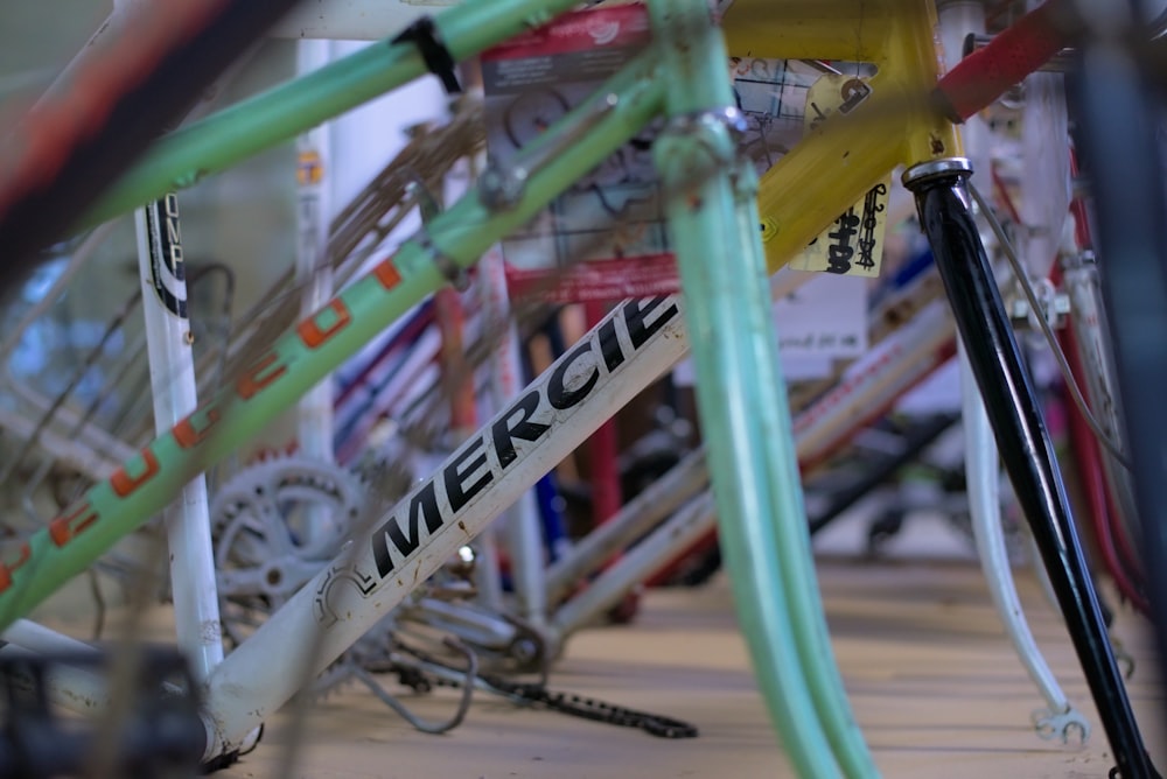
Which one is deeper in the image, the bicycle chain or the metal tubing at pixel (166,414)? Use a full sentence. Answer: As for the metal tubing at pixel (166,414) and the bicycle chain, the farther away is the bicycle chain.
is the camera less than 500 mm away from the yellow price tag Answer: no
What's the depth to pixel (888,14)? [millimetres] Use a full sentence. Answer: Pixel (888,14) lies at roughly 1130 mm from the camera.
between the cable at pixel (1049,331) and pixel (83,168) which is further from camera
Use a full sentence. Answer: Between the cable at pixel (1049,331) and pixel (83,168), the more distant from the lens is the cable at pixel (1049,331).
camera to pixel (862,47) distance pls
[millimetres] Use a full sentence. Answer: In camera coordinates, pixel (862,47) has a depth of 1146 mm.
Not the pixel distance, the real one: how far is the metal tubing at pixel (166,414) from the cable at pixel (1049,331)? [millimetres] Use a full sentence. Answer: The Euclidean distance from the metal tubing at pixel (166,414) to the cable at pixel (1049,331) measures 561 mm.
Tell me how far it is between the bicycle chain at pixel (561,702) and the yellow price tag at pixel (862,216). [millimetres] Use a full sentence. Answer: The straight-line distance between the bicycle chain at pixel (561,702) and the yellow price tag at pixel (862,216) is 531 mm.
